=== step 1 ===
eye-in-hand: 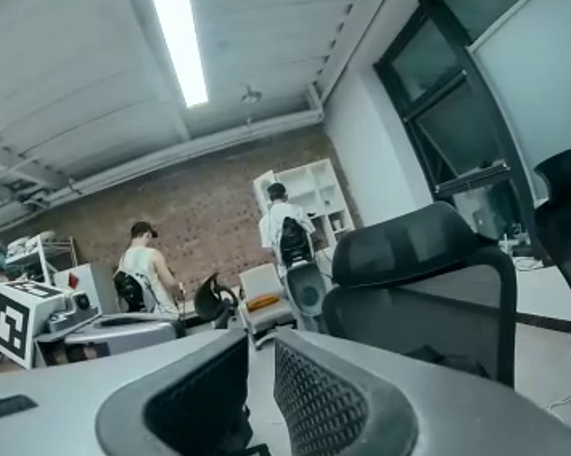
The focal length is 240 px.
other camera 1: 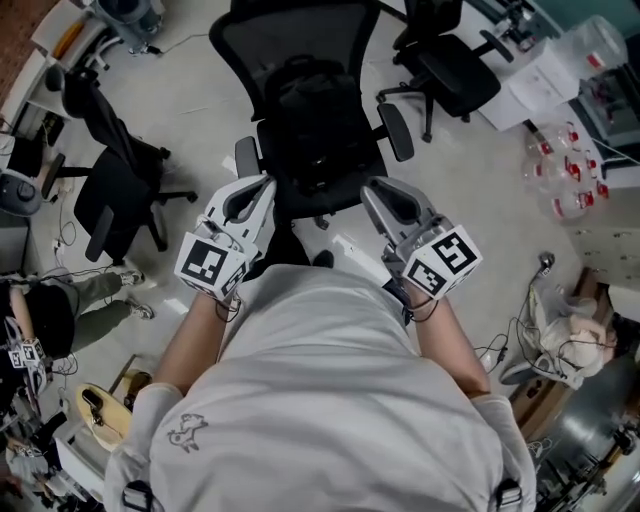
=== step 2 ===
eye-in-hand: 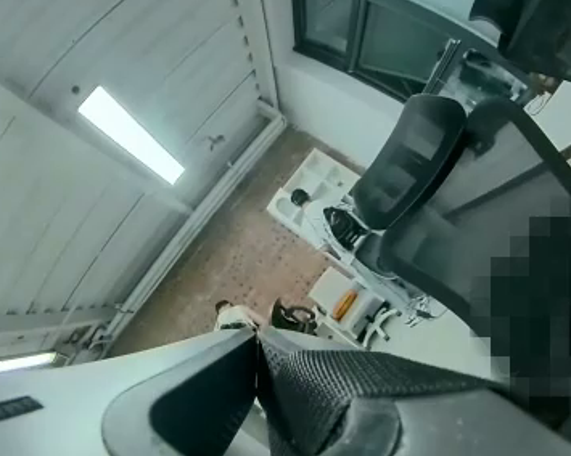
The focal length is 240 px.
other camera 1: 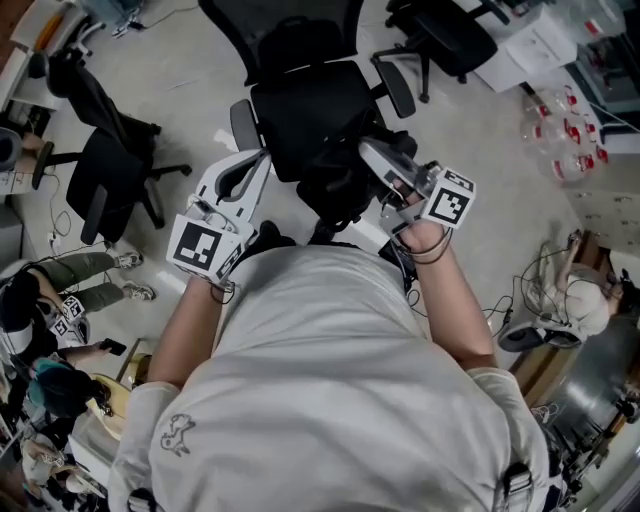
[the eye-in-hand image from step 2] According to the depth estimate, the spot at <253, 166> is 3.35 meters from the camera.
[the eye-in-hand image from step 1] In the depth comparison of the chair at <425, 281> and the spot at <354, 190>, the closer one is the chair at <425, 281>.
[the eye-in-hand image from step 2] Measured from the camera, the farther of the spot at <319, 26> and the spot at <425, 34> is the spot at <319, 26>.
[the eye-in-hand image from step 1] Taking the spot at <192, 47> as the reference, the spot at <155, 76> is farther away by 0.30 meters.
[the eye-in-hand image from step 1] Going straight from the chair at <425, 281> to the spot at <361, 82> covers 2.45 meters.
